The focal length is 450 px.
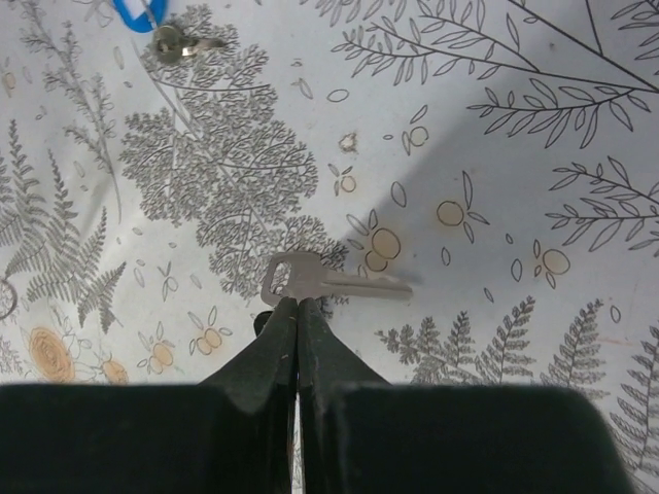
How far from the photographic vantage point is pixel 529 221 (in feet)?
0.450

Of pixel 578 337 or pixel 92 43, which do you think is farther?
pixel 92 43

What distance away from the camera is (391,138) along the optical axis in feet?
0.480

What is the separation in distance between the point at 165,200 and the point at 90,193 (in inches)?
1.90

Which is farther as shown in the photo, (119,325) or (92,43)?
(119,325)

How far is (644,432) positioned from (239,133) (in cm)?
16.7

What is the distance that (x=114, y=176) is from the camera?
7.85 inches

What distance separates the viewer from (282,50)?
152 millimetres

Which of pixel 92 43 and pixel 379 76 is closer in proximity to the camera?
pixel 379 76

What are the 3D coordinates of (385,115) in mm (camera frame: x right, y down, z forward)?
(18, -42, 145)

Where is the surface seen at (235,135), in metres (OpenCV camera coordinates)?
(-0.036, -0.043, 0.169)

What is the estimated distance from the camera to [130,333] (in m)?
0.225

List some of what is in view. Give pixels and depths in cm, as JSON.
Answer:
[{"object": "flat silver key", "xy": [354, 284], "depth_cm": 16.5}]

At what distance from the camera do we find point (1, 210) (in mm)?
242

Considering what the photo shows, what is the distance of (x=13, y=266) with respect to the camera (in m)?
0.252

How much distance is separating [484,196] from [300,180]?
6.3 centimetres

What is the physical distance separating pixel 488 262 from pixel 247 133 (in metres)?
0.097

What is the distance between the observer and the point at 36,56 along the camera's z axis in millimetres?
199
